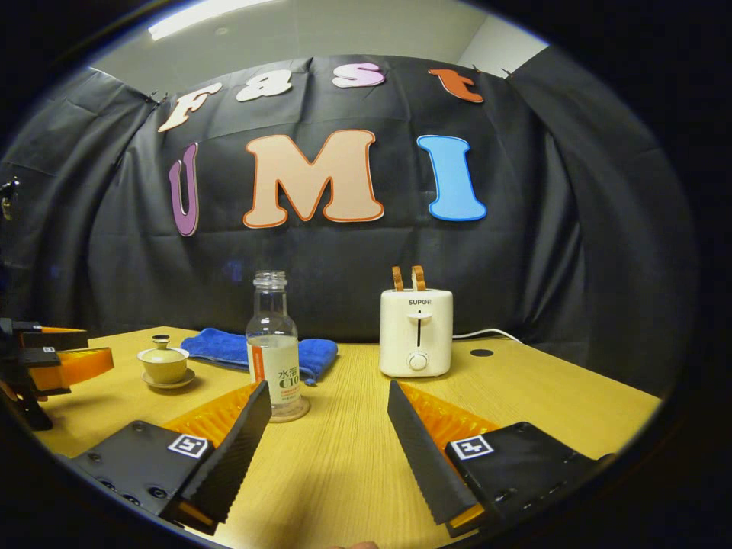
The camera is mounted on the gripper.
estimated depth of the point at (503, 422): 21.9 centimeters
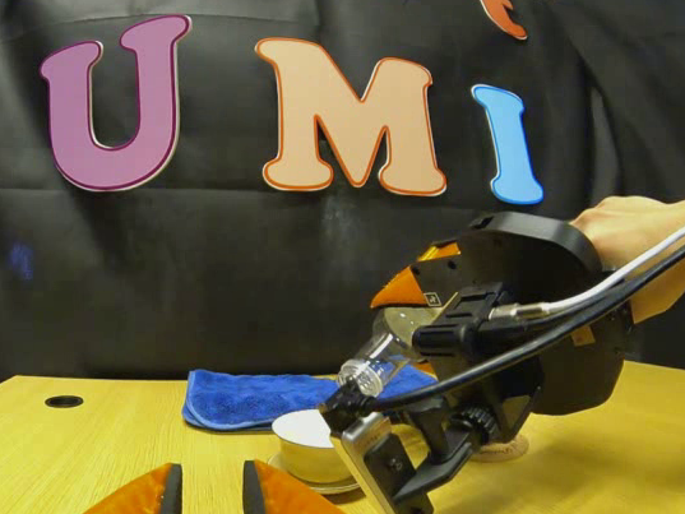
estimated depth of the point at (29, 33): 48.0 centimeters
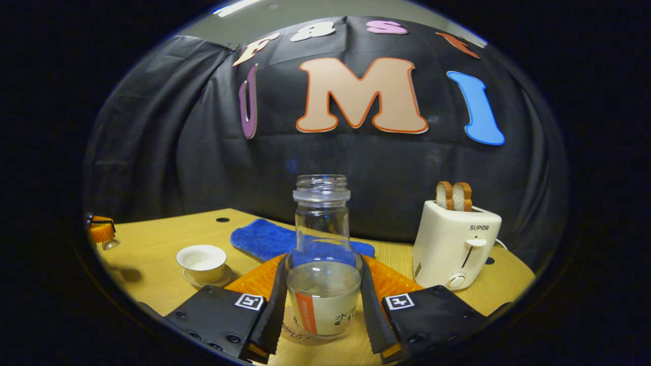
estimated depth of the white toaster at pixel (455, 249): 17.5 centimeters
